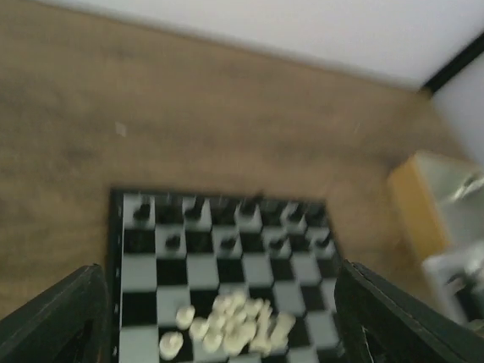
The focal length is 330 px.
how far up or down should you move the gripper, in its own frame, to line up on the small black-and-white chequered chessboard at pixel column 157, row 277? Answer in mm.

163 mm down

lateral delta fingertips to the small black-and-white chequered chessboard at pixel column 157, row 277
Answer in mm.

61 mm left

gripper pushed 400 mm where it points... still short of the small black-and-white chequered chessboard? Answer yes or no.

no

